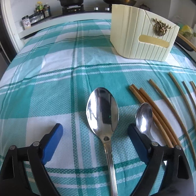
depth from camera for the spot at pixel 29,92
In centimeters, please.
around 14.4 centimeters
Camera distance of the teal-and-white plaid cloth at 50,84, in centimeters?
around 15.2 centimeters
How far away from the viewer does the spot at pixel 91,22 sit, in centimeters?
around 39.3 centimeters
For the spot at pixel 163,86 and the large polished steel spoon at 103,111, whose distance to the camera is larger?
the spot at pixel 163,86
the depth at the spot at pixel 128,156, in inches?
around 3.7 inches
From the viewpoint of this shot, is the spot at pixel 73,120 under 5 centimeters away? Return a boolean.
false
